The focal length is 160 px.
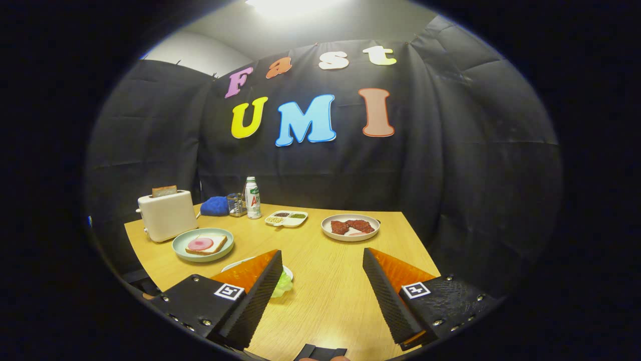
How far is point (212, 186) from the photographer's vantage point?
0.891 meters

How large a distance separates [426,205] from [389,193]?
0.166m

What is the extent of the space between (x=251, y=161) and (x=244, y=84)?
26.57 inches

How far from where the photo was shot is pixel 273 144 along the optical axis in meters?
0.732

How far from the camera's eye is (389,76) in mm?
461

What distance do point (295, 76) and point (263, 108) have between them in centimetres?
26.3

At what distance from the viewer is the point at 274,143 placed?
28.70 inches

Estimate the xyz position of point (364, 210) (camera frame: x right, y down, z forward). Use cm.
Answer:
(15.7, 10.9, 65.0)

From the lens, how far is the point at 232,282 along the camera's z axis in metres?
0.066

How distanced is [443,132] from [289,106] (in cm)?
69.9

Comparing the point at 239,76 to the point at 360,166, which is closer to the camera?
the point at 360,166

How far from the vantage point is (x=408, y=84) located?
44.1 cm

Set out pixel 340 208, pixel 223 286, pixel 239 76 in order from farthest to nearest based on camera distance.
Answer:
1. pixel 239 76
2. pixel 340 208
3. pixel 223 286

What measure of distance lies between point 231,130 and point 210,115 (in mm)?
331

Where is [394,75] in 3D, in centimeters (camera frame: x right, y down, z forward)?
(26.5, -49.2, 44.8)

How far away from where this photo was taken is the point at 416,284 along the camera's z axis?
6.0cm

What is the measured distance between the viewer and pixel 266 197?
2.491ft

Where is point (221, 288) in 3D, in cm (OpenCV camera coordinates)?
(-5.1, 5.6, 5.2)

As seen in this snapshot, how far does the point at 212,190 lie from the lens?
89.4 cm

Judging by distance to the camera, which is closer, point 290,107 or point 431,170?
point 431,170

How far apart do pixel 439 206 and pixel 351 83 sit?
2.260 feet

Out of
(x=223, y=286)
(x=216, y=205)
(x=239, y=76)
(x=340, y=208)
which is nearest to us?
(x=223, y=286)

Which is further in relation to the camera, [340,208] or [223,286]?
[340,208]
